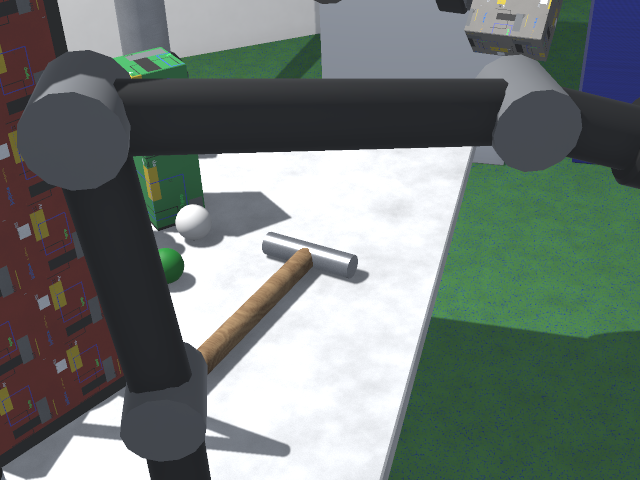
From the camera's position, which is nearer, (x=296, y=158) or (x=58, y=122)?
(x=58, y=122)

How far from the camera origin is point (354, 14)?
229.2 centimetres

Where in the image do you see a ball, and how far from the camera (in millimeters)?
(193, 222), 965 millimeters

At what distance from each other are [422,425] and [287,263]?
2.541 feet

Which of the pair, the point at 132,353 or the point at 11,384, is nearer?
the point at 132,353

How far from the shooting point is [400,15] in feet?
7.41

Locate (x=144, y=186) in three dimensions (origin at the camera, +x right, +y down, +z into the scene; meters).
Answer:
(-0.213, -0.065, 1.000)

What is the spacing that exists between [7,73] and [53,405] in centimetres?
23.6

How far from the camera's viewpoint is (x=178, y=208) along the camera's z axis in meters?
1.01

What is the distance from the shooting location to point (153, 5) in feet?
3.53

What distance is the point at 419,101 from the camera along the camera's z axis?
1.554 ft

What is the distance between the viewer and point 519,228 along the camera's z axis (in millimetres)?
2130

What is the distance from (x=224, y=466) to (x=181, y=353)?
0.21 metres

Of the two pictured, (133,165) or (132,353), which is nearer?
(133,165)

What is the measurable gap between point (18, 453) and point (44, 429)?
0.074 feet

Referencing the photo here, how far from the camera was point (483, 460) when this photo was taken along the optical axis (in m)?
1.49

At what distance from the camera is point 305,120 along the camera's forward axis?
45.2 cm

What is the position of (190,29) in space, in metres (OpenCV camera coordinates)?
(-0.508, -0.825, 3.238)
